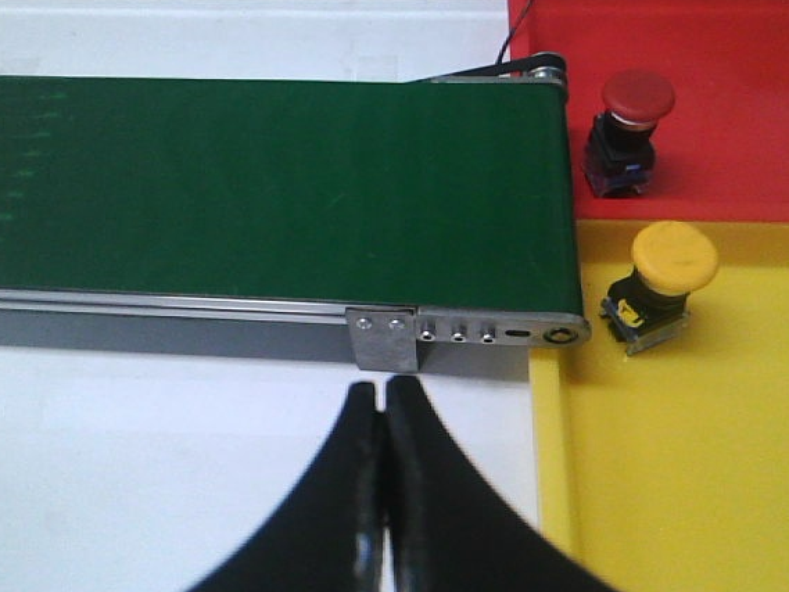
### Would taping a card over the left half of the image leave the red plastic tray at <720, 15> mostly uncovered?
yes

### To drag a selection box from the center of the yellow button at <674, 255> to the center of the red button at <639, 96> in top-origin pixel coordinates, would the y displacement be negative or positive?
negative

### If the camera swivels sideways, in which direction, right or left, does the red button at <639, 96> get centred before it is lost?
right

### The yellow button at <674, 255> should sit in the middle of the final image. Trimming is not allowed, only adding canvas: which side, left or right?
right

